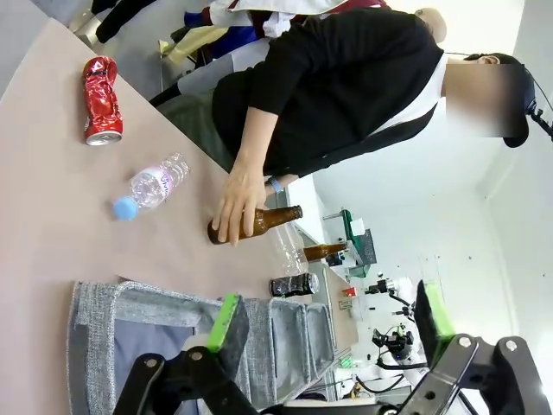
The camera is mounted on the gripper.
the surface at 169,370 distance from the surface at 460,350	3.9 inches
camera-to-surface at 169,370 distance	3.7 inches
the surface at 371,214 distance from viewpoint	142.5 inches
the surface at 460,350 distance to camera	3.3 inches
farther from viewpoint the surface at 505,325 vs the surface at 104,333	the surface at 505,325
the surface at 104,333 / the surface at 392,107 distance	28.7 inches
